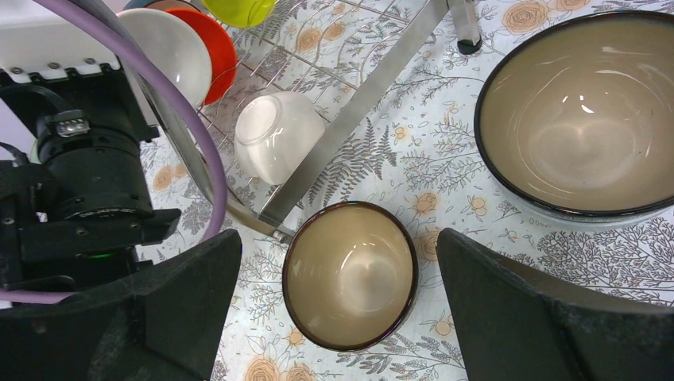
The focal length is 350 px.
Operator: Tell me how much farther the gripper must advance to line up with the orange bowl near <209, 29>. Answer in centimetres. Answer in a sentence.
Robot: The along-axis distance from the fingertips to the orange bowl near <209, 29> works out to 33.2 centimetres.
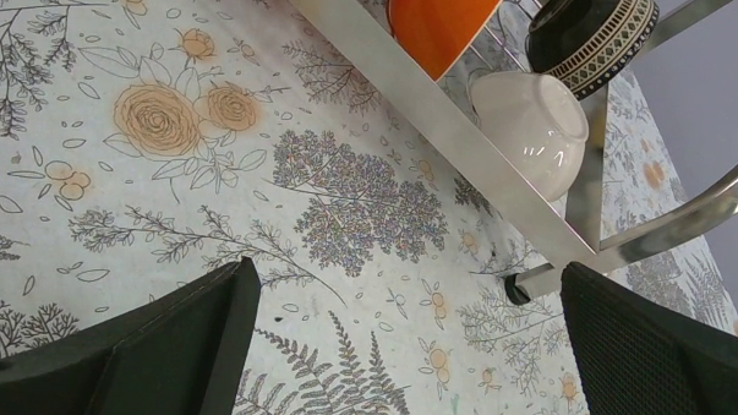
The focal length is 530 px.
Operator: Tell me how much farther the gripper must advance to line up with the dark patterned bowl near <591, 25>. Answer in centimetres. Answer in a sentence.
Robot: The along-axis distance from the fingertips to the dark patterned bowl near <591, 25> works out to 27.4 centimetres.
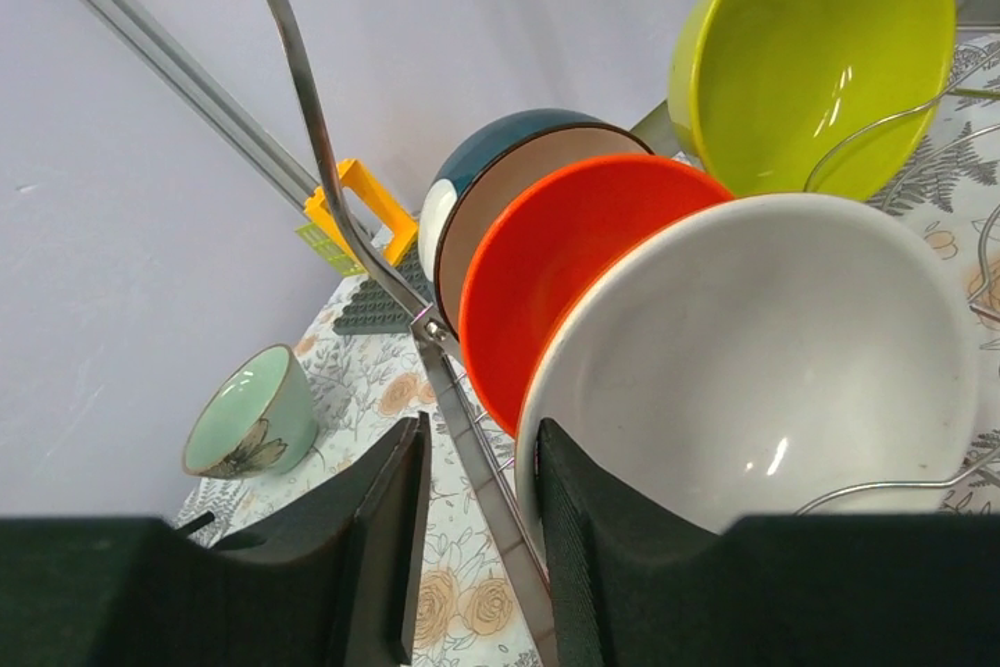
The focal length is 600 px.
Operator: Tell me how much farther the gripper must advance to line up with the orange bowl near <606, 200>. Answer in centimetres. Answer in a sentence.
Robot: The along-axis distance from the fingertips to the orange bowl near <606, 200> works out to 8.7 centimetres.
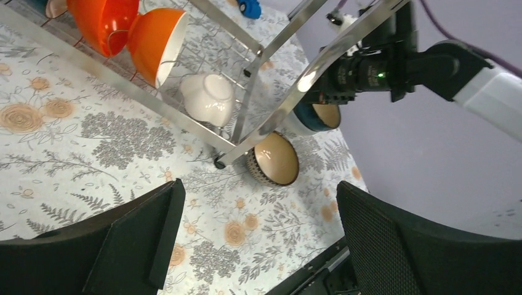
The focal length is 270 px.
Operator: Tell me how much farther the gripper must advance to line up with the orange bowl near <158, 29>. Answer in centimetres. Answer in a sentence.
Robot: The along-axis distance from the fingertips to the orange bowl near <158, 29> works out to 24.5 centimetres.
